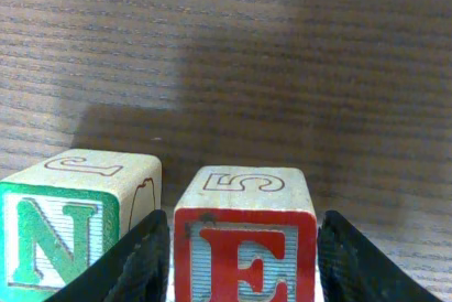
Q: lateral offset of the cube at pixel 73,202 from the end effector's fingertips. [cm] Looks like 3.5cm left.
